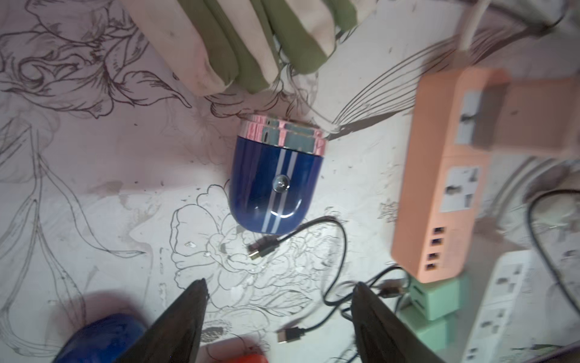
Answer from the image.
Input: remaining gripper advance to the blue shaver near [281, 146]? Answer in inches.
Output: About 2.0 in, forward only.
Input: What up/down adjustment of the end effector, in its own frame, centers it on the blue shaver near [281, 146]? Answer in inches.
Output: In gripper coordinates, the vertical correction needed to align with the blue shaver near [281, 146] is 2.0 in up.
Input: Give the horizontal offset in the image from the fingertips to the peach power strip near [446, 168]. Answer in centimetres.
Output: Looks like 12.5 cm to the right.
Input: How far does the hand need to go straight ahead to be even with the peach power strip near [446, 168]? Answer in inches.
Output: The peach power strip near [446, 168] is 3.0 in ahead.
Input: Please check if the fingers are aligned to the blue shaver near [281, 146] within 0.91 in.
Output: No.
